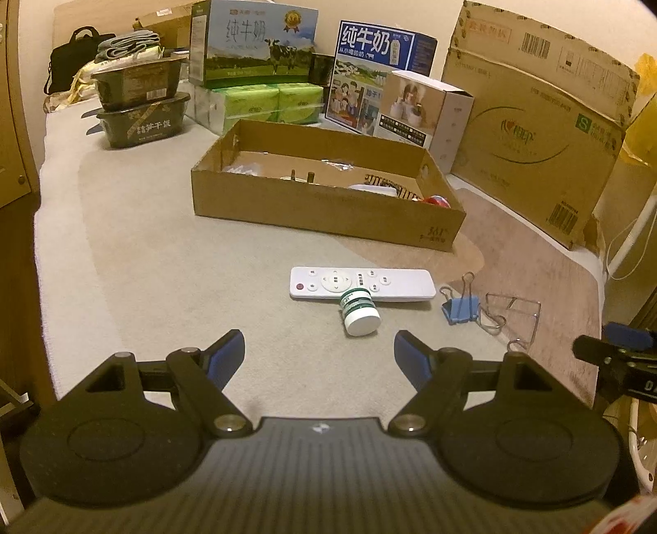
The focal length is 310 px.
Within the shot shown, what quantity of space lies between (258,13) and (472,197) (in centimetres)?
58.6

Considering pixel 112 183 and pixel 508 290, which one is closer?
pixel 508 290

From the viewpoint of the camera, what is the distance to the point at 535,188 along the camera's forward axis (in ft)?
1.582

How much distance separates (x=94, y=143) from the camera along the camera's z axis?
1.691 ft

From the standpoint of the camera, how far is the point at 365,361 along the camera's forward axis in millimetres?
252

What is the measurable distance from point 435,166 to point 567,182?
285mm

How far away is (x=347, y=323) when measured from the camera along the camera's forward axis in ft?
0.853

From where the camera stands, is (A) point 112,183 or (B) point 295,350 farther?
(A) point 112,183

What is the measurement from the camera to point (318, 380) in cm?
23.3

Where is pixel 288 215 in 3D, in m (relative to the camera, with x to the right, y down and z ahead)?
(-0.038, -0.053, 0.360)

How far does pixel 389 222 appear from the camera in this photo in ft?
1.184

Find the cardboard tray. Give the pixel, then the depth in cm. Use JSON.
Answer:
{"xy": [329, 207], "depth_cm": 35.1}

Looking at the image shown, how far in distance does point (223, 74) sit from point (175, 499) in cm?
68.5

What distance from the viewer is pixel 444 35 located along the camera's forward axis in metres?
0.929

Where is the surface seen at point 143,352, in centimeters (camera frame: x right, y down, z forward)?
(-15.0, 7.8, 22.0)

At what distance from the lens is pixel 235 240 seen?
0.343 metres

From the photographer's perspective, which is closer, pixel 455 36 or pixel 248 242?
pixel 248 242

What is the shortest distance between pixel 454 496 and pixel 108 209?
463mm
